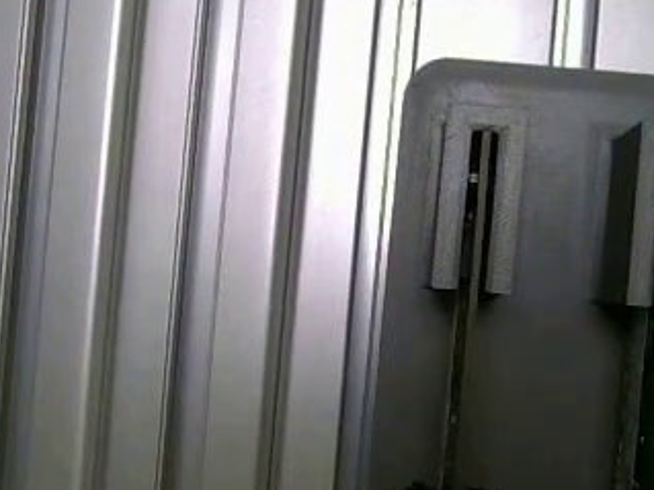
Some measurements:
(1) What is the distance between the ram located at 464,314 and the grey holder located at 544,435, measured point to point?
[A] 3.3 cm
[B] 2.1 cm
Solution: A
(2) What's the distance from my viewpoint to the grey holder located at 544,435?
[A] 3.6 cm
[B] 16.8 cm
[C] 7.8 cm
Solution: B
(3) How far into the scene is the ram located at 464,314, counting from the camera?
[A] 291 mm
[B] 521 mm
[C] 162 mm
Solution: C
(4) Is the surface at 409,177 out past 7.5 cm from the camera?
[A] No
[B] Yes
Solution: B
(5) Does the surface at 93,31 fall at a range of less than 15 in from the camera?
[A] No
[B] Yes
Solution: B
